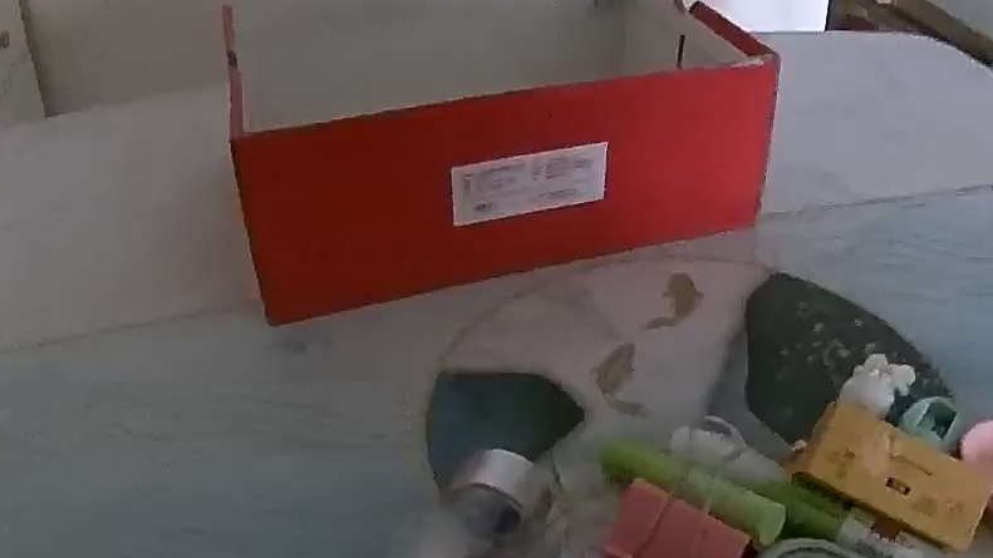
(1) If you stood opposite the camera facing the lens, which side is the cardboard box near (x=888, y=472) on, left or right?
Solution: left
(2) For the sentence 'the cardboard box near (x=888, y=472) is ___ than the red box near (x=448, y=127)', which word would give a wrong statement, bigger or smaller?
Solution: bigger
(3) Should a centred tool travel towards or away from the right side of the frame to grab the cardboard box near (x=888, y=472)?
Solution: towards
